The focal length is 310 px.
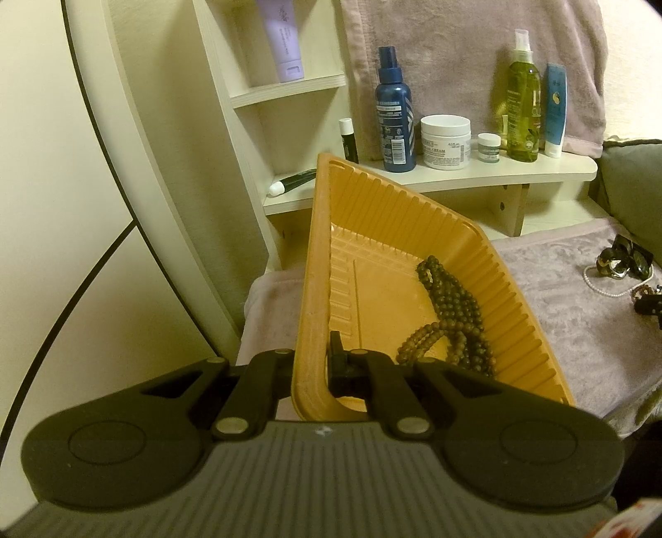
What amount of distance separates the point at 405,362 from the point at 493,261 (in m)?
0.155

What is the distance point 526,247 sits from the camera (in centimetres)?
34.3

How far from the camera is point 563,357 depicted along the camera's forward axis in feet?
0.712

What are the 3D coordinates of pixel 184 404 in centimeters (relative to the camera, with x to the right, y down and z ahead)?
(-3.4, 3.4, 6.2)

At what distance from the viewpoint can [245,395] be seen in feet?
0.232

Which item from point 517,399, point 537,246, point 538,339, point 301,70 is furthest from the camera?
point 537,246

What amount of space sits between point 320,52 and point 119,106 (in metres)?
0.268

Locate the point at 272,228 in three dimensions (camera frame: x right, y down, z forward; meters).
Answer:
(-0.063, -0.041, 0.366)

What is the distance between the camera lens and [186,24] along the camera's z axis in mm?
280

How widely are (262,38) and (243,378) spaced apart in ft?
1.230

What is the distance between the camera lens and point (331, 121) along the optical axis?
0.369m

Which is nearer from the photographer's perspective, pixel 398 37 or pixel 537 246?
pixel 398 37

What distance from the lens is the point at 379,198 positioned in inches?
12.14

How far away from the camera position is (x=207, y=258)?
51.0cm

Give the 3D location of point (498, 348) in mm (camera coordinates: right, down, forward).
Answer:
(151, 75, 230)

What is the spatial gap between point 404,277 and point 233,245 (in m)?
0.311

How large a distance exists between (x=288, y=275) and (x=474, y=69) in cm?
36.1

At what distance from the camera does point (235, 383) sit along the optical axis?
0.083 m

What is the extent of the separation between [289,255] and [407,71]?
284mm

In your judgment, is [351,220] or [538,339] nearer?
[538,339]

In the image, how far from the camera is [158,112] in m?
0.353

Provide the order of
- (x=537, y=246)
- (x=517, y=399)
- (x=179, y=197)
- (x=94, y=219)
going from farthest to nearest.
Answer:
(x=179, y=197), (x=537, y=246), (x=94, y=219), (x=517, y=399)

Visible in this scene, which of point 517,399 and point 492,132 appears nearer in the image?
point 517,399
